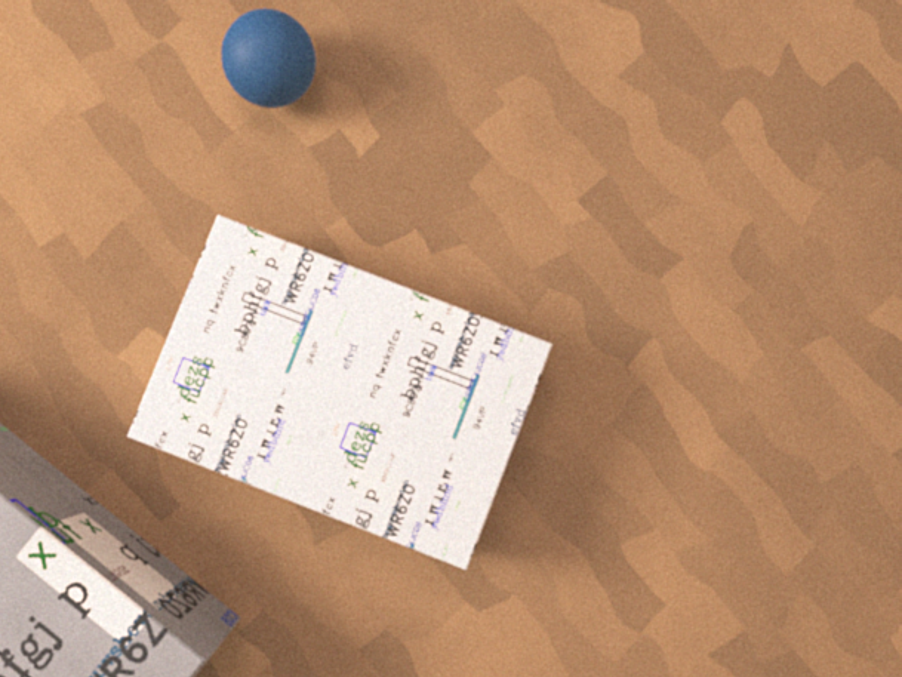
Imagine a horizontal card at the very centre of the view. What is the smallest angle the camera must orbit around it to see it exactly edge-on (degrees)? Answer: 85
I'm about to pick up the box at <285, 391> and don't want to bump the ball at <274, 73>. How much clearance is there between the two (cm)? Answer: 6
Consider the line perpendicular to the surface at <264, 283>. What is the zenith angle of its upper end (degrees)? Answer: 0
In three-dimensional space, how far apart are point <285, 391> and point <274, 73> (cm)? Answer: 14
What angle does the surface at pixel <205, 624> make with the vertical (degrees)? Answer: 0
